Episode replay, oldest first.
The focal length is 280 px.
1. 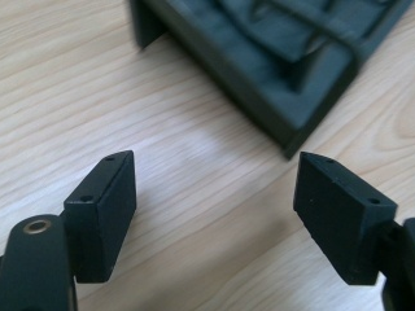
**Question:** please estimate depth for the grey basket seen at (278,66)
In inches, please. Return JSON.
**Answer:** {"answer_in": 4.7}

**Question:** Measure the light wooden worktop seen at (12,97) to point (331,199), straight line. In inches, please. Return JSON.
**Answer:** {"answer_in": 5.5}

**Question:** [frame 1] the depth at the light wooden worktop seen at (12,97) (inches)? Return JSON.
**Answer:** {"answer_in": 4.9}

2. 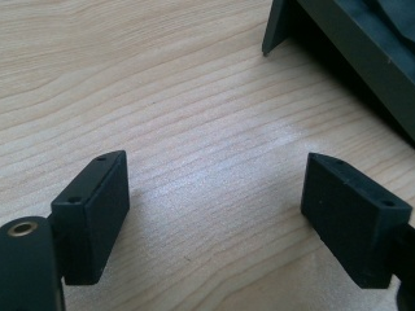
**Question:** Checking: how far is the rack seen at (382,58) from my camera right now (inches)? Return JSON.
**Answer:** {"answer_in": 4.4}

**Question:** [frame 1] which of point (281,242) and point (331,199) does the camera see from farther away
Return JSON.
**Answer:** {"answer": "point (281,242)"}

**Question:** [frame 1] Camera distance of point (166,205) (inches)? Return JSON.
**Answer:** {"answer_in": 4.5}

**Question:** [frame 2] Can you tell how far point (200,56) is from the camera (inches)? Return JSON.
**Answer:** {"answer_in": 5.8}

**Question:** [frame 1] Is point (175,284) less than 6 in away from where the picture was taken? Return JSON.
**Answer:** {"answer": true}

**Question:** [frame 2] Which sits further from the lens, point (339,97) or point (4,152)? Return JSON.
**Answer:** {"answer": "point (339,97)"}

